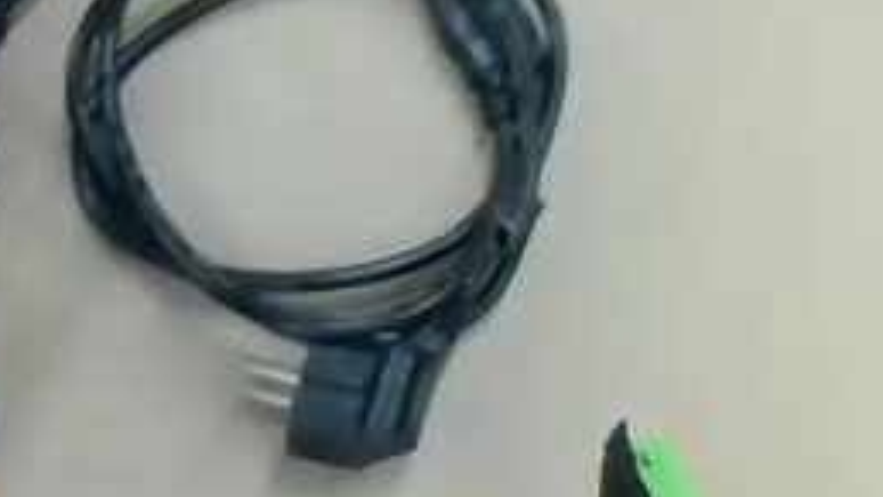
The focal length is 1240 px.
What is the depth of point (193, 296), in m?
0.377
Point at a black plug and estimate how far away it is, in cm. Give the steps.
Location: (361, 395)
Endpoints: (347, 343), (363, 466)
Size in pixels = √((363 − 347)² + (466 − 343)²) = 124 px
Physical size ≈ 3.4 cm
Depth = focal length × physical size / size in pixels = 1240 × 3.4 / 124 = 34.0 cm
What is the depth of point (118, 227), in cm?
37.6
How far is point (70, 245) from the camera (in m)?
0.381
